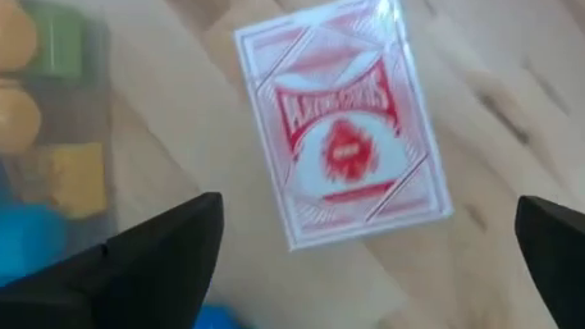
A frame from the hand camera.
How far does pixel (369, 222) lie from the point of view of this shot, in centimetres? A rough figure will do. around 18cm
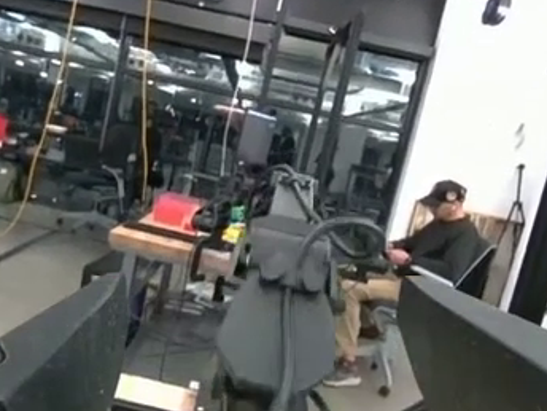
How far does pixel (450, 236) lie from the point of view of this shot, in centimetres? A rough figure will do. around 321cm
